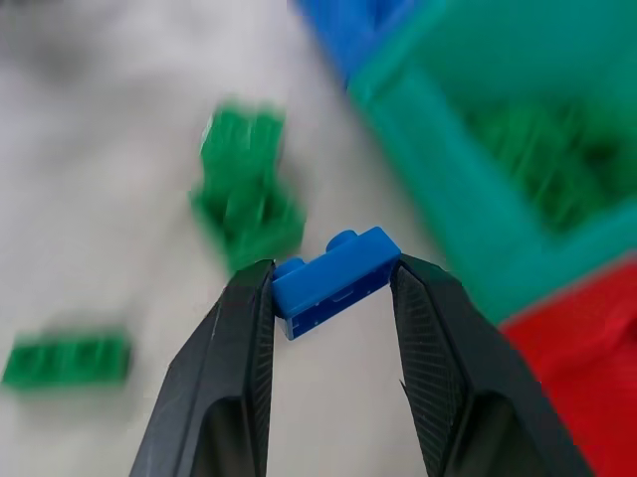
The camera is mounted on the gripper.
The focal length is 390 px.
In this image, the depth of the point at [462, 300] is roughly 3 inches.
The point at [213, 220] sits 6 inches from the camera.
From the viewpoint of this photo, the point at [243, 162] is 6 inches away.
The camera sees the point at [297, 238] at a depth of 6 inches.
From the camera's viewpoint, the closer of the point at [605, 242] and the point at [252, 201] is the point at [605, 242].
